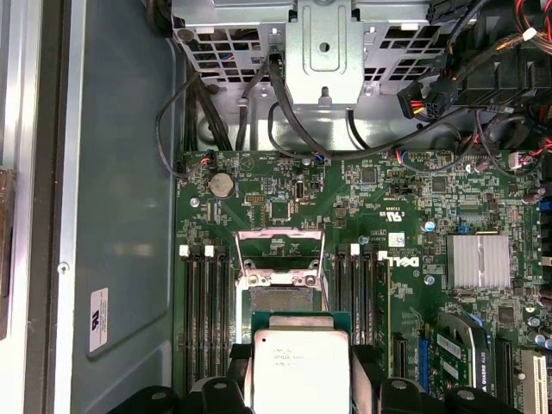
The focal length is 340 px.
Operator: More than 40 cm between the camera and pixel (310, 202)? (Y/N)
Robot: N
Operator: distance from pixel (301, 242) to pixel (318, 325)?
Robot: 13.5 cm
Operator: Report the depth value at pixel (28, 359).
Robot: 13.6 cm
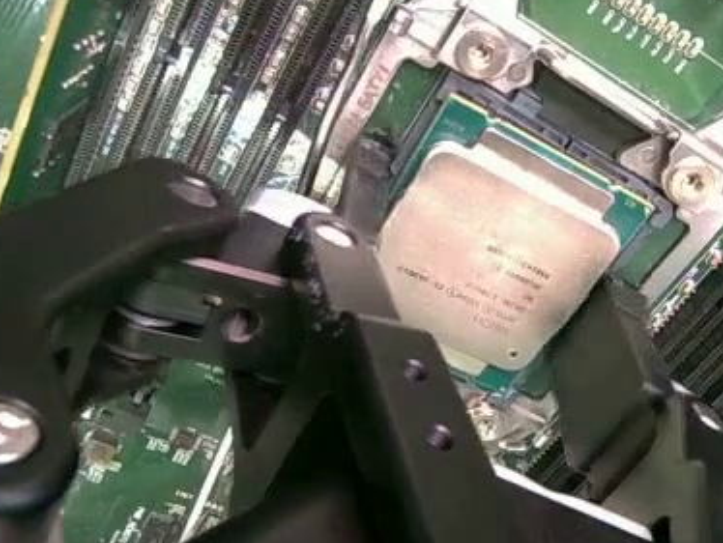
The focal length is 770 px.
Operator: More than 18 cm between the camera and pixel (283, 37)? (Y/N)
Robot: N
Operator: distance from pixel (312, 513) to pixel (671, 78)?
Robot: 10.3 cm
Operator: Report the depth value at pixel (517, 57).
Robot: 12.8 cm
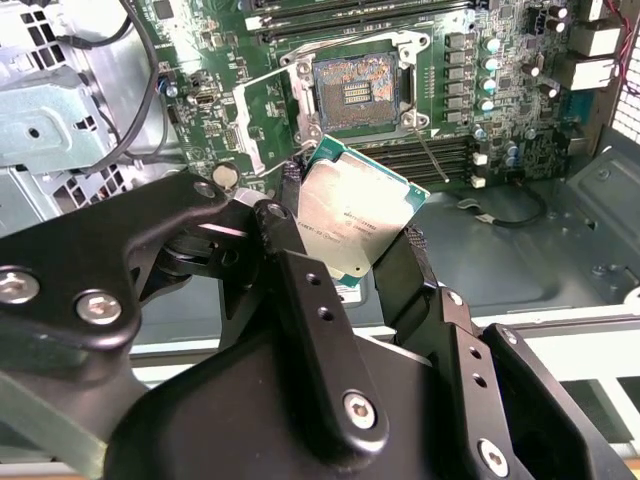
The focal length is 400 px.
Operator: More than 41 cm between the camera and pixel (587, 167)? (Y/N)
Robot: N
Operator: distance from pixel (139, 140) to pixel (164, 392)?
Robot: 31.3 cm
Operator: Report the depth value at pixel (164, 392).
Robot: 6.1 cm
